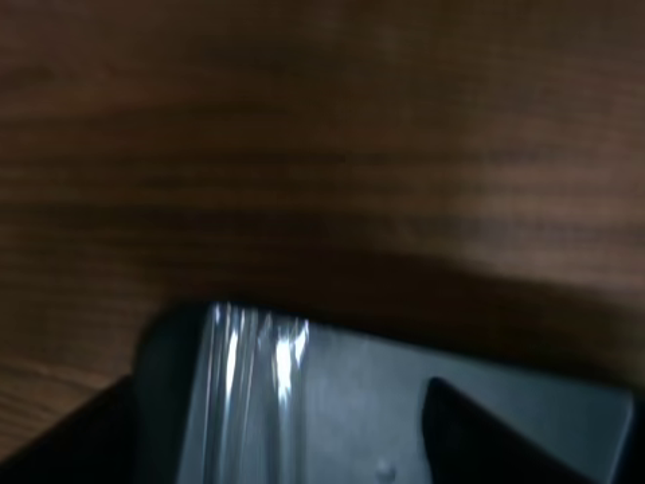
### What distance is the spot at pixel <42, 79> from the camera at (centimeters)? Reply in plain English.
Maybe 16.4 centimetres.

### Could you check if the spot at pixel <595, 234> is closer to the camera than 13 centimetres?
No

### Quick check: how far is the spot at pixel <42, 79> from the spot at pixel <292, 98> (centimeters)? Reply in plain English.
Around 10.2 centimetres, point to point.

